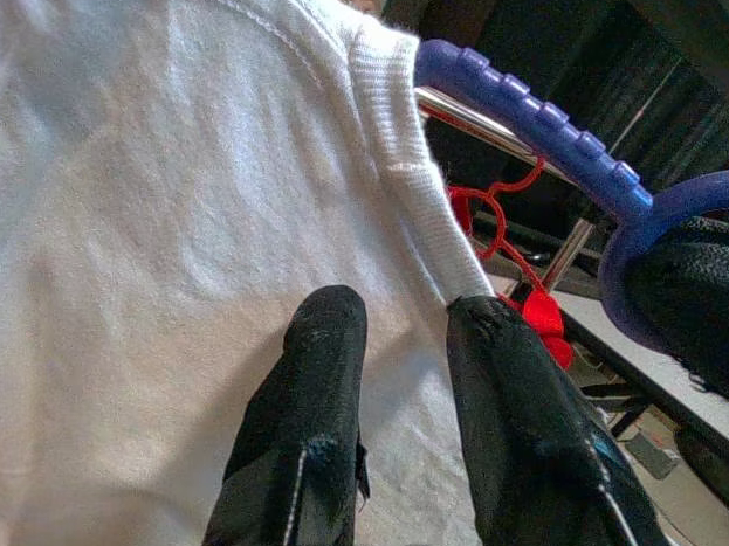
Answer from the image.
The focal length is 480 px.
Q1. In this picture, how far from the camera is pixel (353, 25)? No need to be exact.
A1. 0.10 m

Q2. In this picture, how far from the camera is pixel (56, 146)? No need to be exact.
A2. 0.11 m

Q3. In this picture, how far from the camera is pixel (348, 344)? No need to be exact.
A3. 0.08 m

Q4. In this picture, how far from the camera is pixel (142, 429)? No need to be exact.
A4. 0.13 m

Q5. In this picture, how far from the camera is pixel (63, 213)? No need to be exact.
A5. 0.12 m

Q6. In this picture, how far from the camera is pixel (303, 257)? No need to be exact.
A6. 0.11 m

